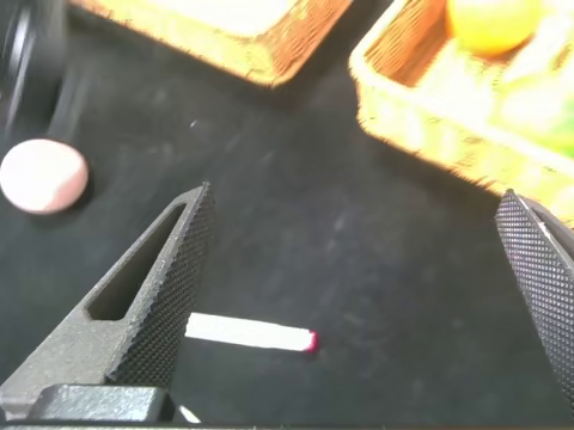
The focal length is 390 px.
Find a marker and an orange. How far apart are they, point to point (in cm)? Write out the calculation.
Marker: pixel (208, 327), depth ≈ 29.9 cm
Orange: pixel (490, 24), depth ≈ 30.3 cm
Offset in the image plane ≈ 32.4 cm
Depth offset = 30.3 - 29.9 = 0.4 cm
Total distance = sqrt(offset in the image plane^2 + depth offset^2) = sqrt(32.4^2 + 0.4^2) = 32.4 cm
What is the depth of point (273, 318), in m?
0.30
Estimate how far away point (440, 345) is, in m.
0.27
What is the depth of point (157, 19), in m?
0.41
